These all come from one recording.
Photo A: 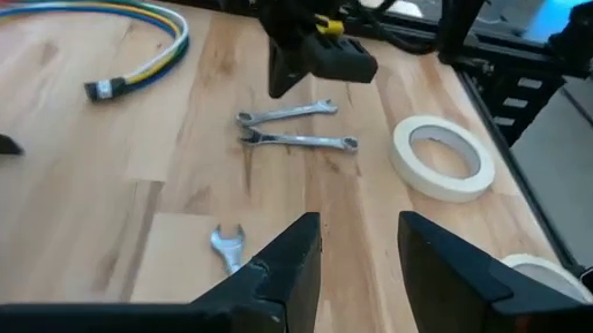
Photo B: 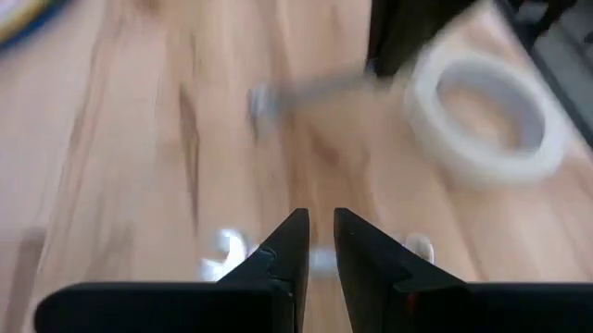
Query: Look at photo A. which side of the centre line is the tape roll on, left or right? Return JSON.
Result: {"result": "right"}
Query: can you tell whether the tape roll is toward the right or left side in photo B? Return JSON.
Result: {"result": "right"}
